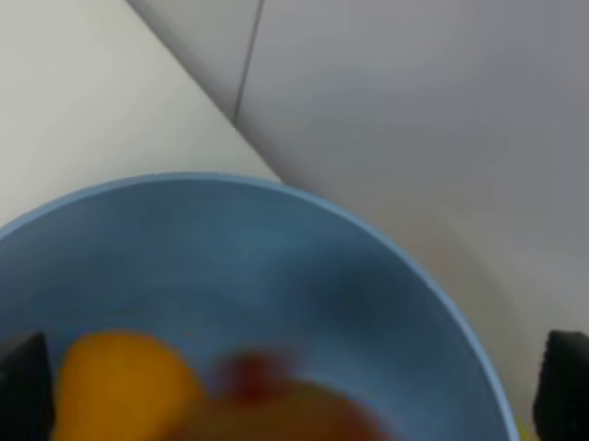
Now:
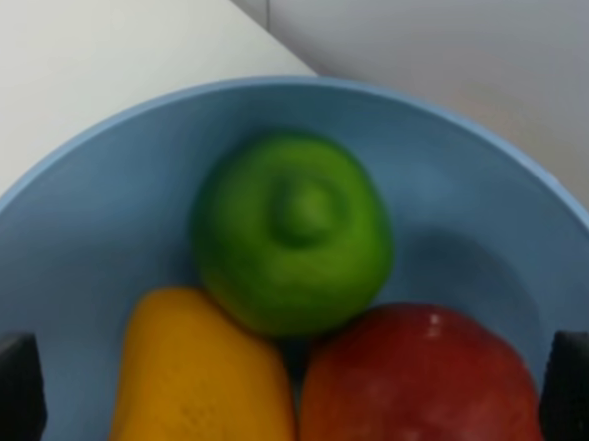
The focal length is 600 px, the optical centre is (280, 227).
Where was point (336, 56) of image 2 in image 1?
[294, 160]
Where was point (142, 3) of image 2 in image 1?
[128, 81]
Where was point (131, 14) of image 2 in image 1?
[116, 89]
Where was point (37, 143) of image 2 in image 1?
[7, 191]
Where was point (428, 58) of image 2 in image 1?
[375, 178]
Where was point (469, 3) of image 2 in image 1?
[416, 143]
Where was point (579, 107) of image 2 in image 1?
[493, 243]
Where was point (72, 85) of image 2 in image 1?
[50, 143]
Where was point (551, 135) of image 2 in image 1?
[468, 261]
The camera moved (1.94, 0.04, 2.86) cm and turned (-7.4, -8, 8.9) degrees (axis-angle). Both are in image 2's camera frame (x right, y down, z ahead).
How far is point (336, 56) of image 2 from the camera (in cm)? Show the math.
Match in image 1: (294, 160)
Lens distortion: small
With the camera's turn undone = (294, 160) rotated by (7.4, 8, -8.9) degrees = (363, 71)
Parallax in x = 363 - 336 = 27 px
Pixels from centre = 363 - 280 = 83 px
Depth = (focal length * move right - pixels from centre * move ahead) / parallax = (600 * 1.94 - 83 * 2.86) / 27 = (1164 - 237.38) / 27 = 926.62 / 27 = 34.3 cm
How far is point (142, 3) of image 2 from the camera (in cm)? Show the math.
Match in image 1: (128, 81)
Lens distortion: small
With the camera's turn undone = (128, 81) rotated by (7.4, 8, -8.9) degrees = (184, 21)
Parallax in x = 184 - 142 = 42 px
Pixels from centre = 184 - 280 = -96 px
Depth = (focal length * move right - pixels from centre * move ahead) / parallax = (600 * 1.94 - (-96) * 2.86) / 42 = (1164 - (-274.56)) / 42 = 1438.56 / 42 = 34.3 cm
